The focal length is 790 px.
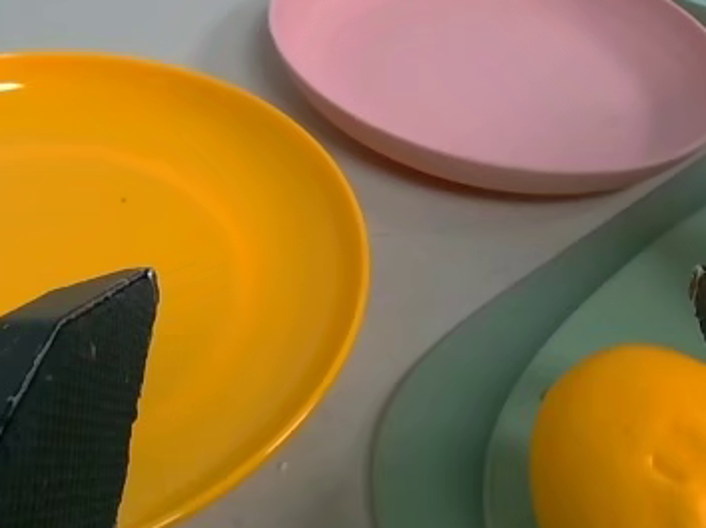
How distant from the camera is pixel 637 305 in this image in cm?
23.2

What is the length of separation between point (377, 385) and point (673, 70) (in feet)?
0.710

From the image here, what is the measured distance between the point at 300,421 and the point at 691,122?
20.6cm

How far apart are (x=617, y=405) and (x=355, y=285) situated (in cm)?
8.1

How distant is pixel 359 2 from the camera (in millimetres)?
356

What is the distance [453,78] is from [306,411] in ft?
0.595

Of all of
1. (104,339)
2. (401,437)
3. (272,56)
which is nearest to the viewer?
(104,339)

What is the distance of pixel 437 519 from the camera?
0.181m

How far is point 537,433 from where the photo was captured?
0.545ft

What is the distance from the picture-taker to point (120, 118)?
0.897ft

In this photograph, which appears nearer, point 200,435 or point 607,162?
point 200,435

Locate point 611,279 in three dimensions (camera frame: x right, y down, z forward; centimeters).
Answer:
(7.8, 0.5, 23.9)

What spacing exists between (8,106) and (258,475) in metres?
0.169

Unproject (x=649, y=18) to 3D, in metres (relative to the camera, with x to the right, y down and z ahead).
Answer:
(0.135, -0.112, 0.353)

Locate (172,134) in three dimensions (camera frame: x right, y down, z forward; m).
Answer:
(-0.062, -0.045, 0.270)

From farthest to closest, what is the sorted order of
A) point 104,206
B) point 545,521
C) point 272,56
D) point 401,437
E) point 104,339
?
point 272,56 → point 104,206 → point 401,437 → point 545,521 → point 104,339

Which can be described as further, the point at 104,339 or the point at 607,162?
the point at 607,162

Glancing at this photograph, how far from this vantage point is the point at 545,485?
0.528ft

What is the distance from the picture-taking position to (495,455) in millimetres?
193

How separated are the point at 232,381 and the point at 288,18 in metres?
0.181

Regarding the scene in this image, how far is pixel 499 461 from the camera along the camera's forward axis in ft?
0.630

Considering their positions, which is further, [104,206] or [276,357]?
[104,206]

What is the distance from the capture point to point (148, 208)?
247mm
